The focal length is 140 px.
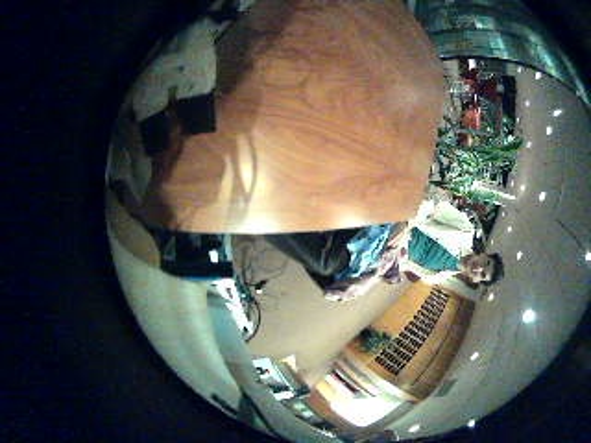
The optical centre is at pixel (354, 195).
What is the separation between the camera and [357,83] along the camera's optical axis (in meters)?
0.160

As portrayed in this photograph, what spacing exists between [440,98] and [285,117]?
0.507 metres

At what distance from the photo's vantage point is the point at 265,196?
128 mm

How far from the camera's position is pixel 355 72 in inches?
5.98

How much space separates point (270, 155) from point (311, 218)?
0.297 ft

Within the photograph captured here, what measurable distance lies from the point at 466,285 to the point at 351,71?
6.925 metres

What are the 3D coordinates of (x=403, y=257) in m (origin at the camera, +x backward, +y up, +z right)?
(-0.648, -0.318, 0.250)

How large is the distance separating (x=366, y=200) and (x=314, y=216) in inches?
3.80

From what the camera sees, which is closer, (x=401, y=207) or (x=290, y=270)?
(x=401, y=207)

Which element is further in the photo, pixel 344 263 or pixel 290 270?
pixel 290 270

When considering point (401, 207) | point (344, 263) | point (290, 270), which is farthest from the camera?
point (290, 270)

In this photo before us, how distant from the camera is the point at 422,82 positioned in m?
0.267

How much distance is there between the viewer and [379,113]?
20.2 centimetres

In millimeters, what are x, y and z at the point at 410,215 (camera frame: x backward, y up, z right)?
(-393, -59, 168)

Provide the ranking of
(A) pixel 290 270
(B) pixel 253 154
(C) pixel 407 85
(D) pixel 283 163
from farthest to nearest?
(A) pixel 290 270 → (C) pixel 407 85 → (D) pixel 283 163 → (B) pixel 253 154

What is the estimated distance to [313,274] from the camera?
1.906ft

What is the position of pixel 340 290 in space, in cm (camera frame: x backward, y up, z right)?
(-46.4, -36.6, -5.3)

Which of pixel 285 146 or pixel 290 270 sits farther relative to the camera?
pixel 290 270

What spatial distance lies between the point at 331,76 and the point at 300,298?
1.715 meters

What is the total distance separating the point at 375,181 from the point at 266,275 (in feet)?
3.927

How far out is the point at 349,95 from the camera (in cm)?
15.9

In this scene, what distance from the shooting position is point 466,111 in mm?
2959

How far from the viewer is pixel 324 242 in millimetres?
557
